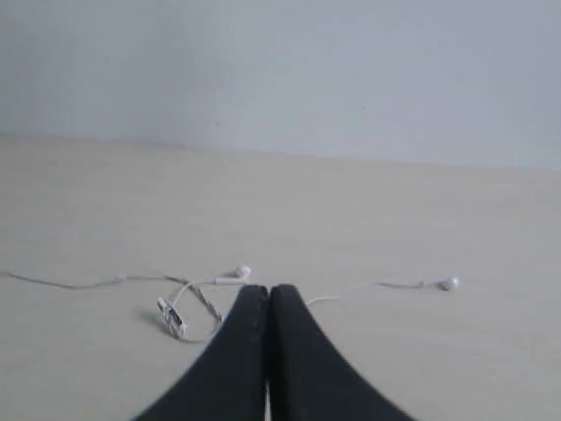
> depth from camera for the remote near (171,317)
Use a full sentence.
In this image, the depth of the remote near (171,317) is roughly 0.408 meters.
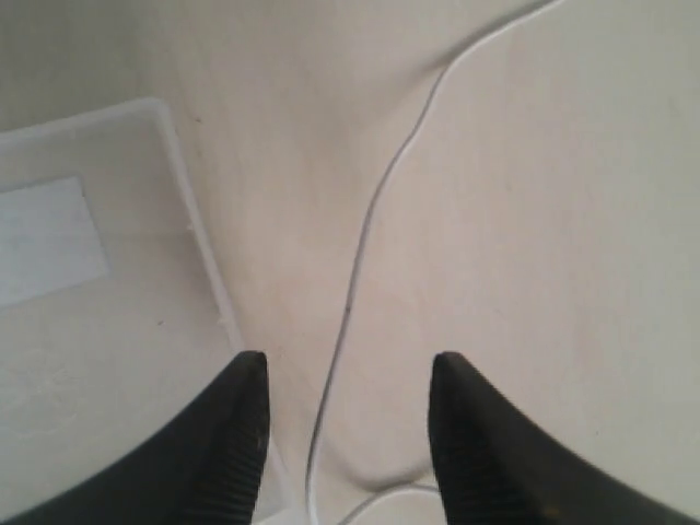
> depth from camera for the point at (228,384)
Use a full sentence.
In this image, the depth of the point at (228,384) is roughly 0.098 meters.
